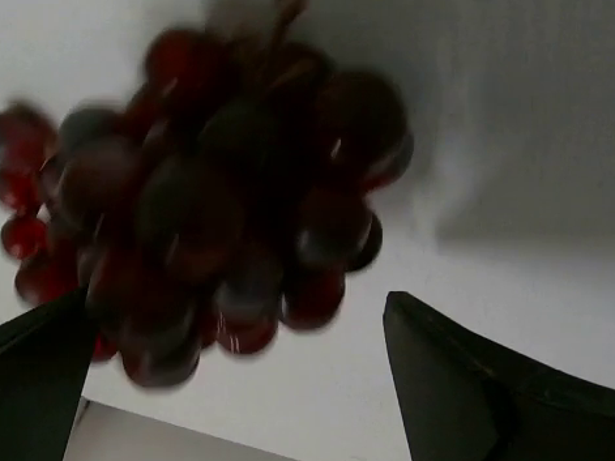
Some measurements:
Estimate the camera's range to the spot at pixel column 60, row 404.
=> 11.7 centimetres.
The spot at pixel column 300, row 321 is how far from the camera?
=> 12.3 centimetres.
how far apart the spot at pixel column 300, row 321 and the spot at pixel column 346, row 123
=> 5.0 centimetres.
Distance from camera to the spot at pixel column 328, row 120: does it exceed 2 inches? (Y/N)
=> Y.
